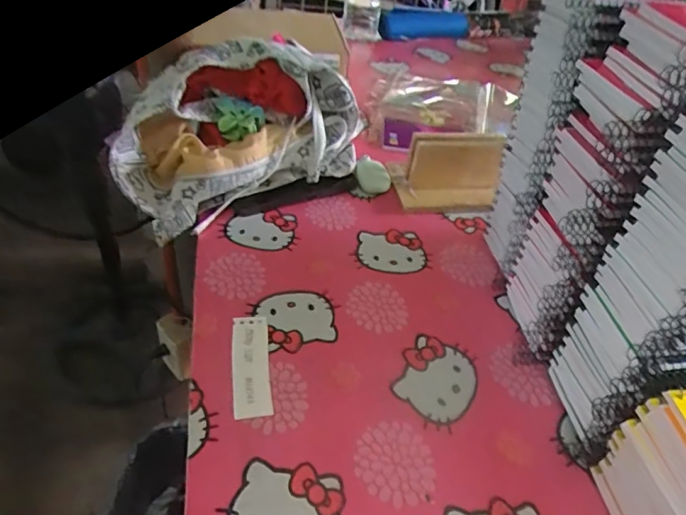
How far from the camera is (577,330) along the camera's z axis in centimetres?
42.9

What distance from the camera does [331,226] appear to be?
591mm

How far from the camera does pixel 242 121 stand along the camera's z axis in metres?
0.62

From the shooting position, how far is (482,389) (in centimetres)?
45.7

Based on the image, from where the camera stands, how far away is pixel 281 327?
48.1cm

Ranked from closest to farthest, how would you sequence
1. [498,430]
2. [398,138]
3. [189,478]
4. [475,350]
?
[189,478], [498,430], [475,350], [398,138]

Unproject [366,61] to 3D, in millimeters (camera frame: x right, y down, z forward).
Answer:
(49, -409, 1045)

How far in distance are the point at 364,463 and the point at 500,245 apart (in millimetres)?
278

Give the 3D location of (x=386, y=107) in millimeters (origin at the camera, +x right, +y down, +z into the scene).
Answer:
(73, -254, 850)

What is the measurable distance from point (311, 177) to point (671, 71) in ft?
1.30

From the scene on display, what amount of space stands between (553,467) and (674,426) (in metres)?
0.12

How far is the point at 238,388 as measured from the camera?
42.8cm

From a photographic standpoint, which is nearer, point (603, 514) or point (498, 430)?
point (603, 514)

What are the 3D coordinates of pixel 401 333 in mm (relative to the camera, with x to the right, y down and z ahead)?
(57, 74, 489)

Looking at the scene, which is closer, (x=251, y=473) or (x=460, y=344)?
(x=251, y=473)

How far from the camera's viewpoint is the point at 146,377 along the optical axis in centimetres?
126.2

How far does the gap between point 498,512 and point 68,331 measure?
141.5cm

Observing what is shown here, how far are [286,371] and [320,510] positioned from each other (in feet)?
0.40

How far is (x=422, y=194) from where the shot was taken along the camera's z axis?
0.66 m

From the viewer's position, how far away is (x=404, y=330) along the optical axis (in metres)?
0.49

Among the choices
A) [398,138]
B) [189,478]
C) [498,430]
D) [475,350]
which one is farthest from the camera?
[398,138]

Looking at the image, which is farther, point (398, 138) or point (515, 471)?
point (398, 138)

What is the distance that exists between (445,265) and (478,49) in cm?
81.2
